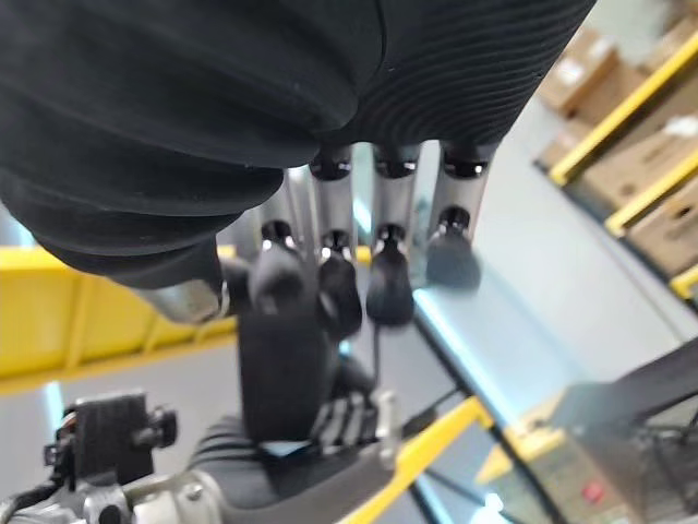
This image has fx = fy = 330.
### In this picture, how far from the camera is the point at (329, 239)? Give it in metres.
0.12 metres

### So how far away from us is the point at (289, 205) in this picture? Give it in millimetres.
120 millimetres

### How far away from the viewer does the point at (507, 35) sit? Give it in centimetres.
6 centimetres

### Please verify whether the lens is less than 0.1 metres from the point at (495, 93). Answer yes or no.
Yes

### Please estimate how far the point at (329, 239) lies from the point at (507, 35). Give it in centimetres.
8 centimetres

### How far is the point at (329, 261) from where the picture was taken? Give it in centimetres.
13 centimetres

